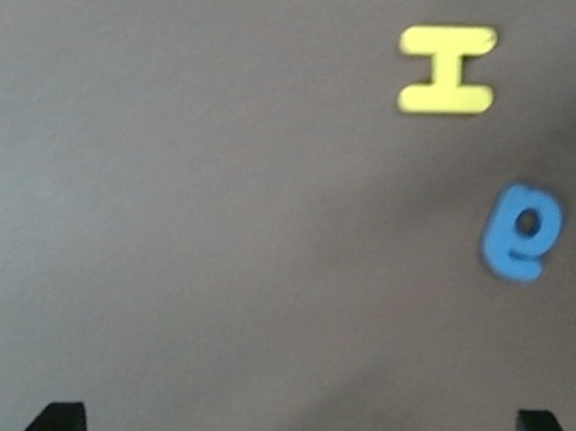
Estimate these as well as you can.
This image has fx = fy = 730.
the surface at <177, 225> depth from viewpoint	0.275 m
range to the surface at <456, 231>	0.268 m
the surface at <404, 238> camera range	0.270 m
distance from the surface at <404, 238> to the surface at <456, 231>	0.020 m
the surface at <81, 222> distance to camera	0.278 m
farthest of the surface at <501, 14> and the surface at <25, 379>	the surface at <25, 379>
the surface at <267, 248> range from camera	0.275 m
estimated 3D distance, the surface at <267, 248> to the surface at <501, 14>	0.121 m
